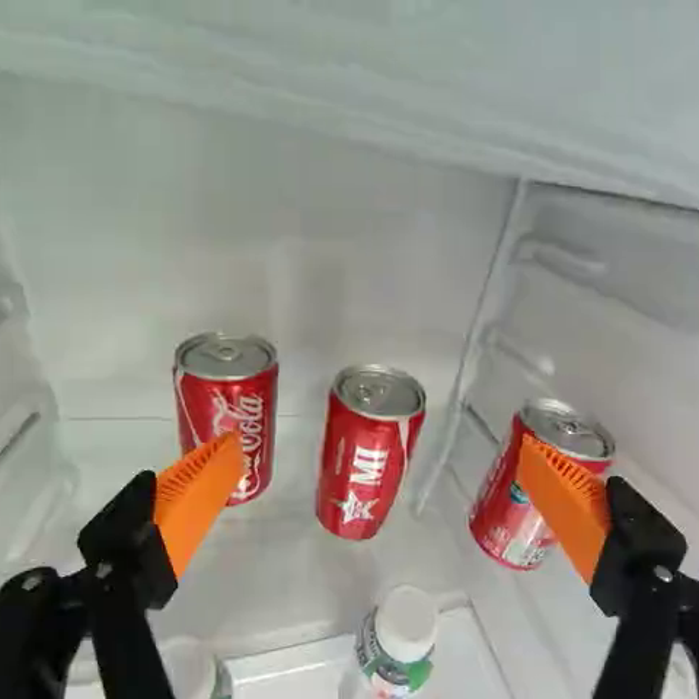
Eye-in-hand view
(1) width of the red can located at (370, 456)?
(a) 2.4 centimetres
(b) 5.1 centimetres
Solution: b
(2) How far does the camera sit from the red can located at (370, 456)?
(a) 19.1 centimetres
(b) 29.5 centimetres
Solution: a
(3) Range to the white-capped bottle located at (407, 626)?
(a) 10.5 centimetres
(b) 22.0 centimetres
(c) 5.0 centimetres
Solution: b
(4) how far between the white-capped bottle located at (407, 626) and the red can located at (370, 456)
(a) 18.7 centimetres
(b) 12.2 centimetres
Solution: b
